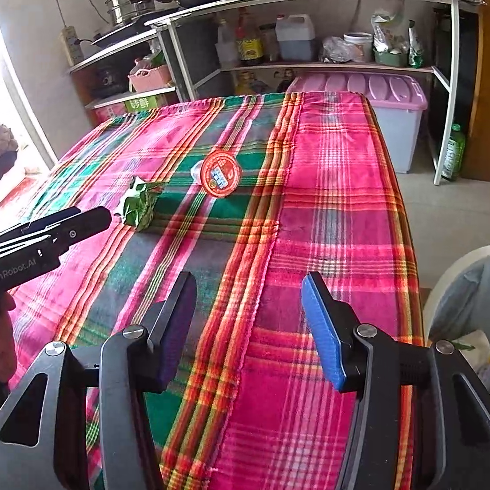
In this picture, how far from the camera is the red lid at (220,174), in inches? 10.4
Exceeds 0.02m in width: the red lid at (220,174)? yes
